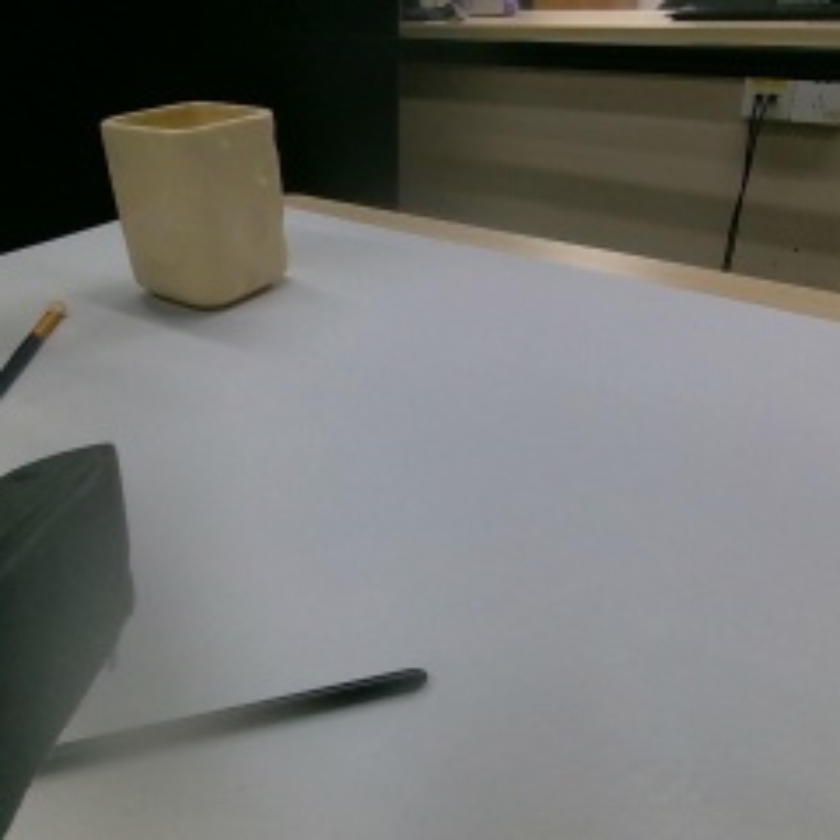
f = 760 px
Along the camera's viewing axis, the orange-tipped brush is 40.8 cm out.
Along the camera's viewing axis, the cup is 43.9 cm out.
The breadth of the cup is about 10.1 cm.
